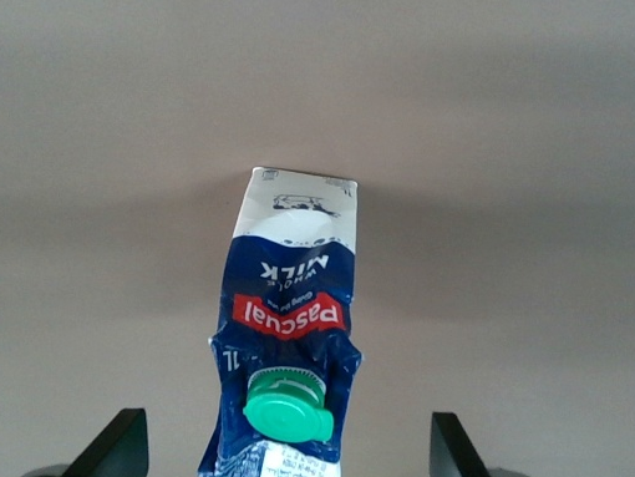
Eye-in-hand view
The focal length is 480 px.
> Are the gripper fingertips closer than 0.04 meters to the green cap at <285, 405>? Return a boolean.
true
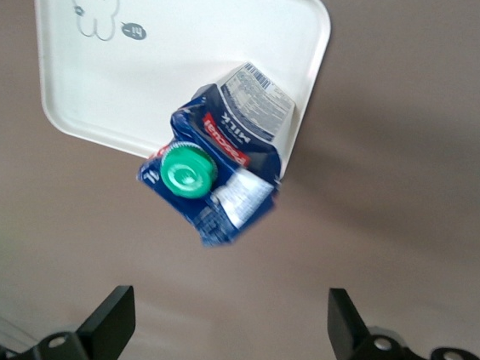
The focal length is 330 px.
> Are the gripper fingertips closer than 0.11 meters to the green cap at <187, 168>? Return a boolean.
true
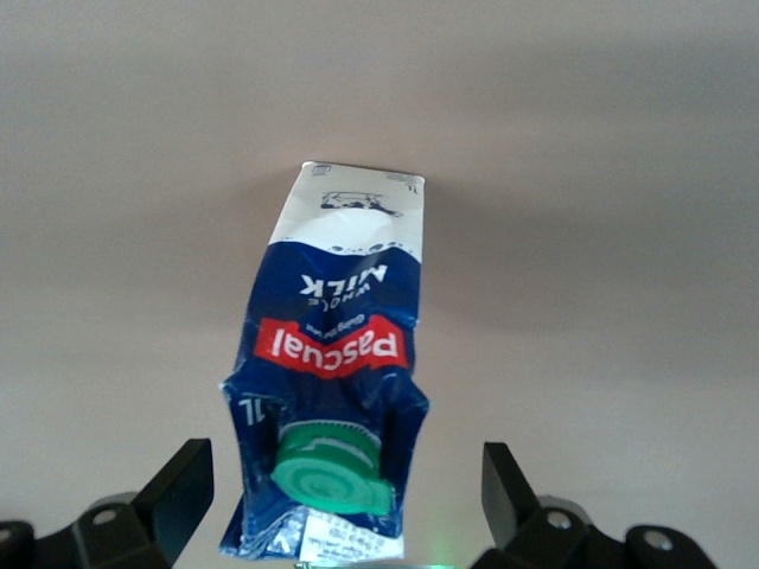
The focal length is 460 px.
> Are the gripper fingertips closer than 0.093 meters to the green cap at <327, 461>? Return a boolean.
true
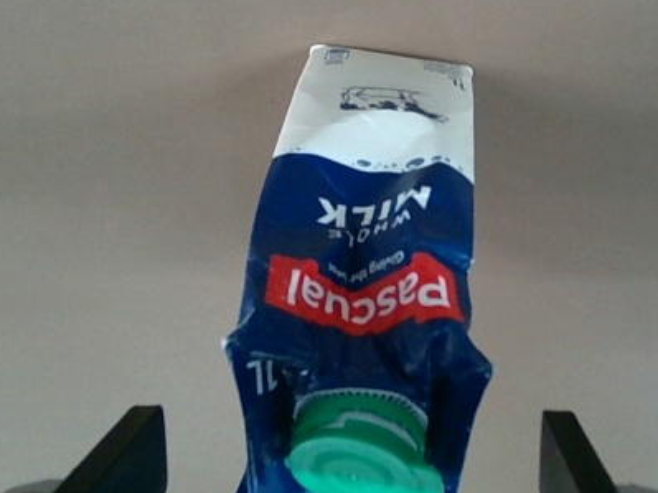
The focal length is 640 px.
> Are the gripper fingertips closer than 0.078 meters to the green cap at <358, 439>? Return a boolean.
true
